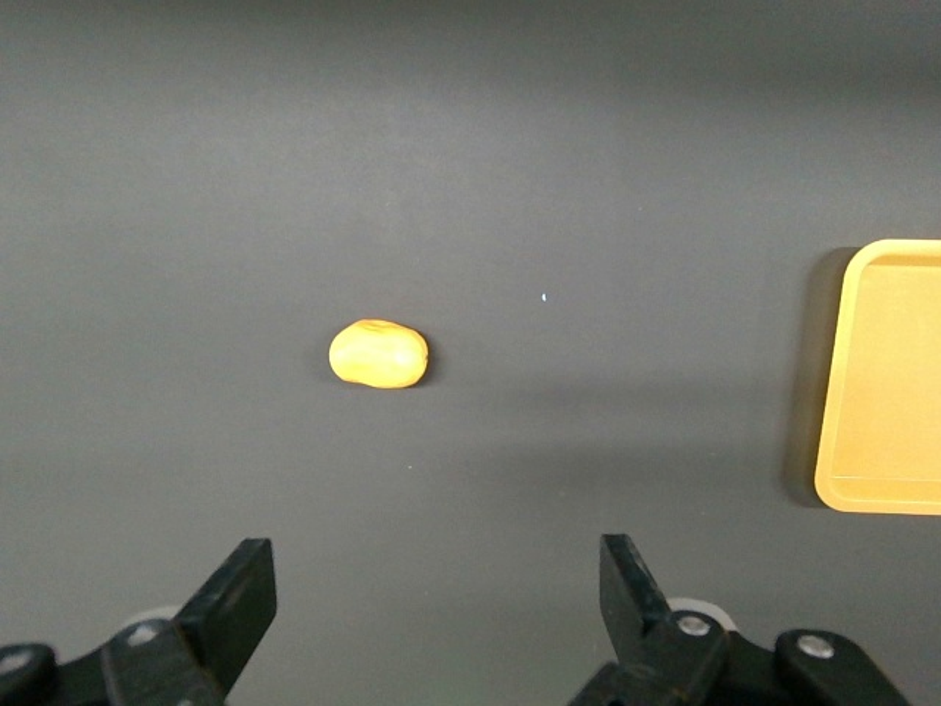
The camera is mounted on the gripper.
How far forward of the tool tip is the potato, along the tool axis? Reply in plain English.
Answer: Along the tool axis, the potato sits beyond the tool tip by 0.354 m.
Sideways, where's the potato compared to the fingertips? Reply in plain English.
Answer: The side-to-side move that centers the gripper on the potato is 0.078 m left.
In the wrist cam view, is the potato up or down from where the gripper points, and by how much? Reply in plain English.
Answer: Relative to where the jaws point in the wrist view, the potato is 0.036 m up.
